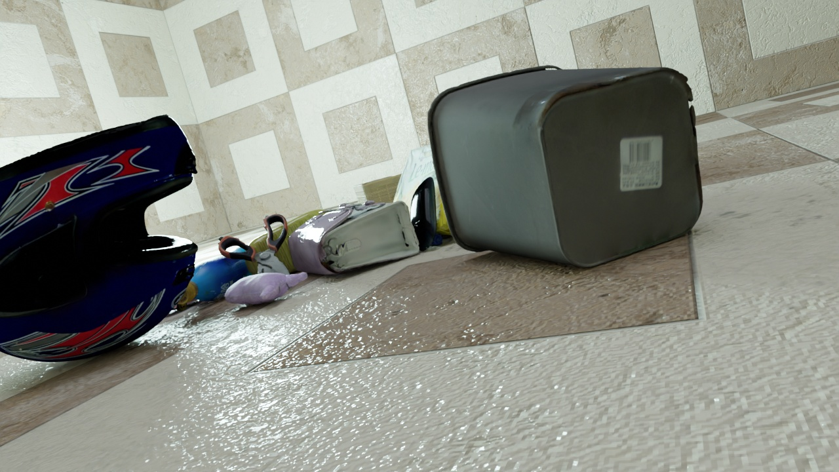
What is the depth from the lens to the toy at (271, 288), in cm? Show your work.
Opposite edges: (224, 294), (306, 278)
Real size across the line of sight: about 11.0 cm
Size in the image = sqrt((306 - 224)^2 + (294 - 278)^2) = 84 px
Focal length: about 600 px
Depth = focal length * real size / size in the image = 600 * 11.0 / 84 = 78.6 cm
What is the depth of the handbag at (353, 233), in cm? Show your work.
Opposite edges: (290, 251), (412, 223)
Real size across the line of sight: about 18.8 cm
Size in the image = sqrt((412 - 290)^2 + (251 - 223)^2) = 125 px
Depth = focal length * real size / size in the image = 600 * 18.8 / 125 = 90.2 cm
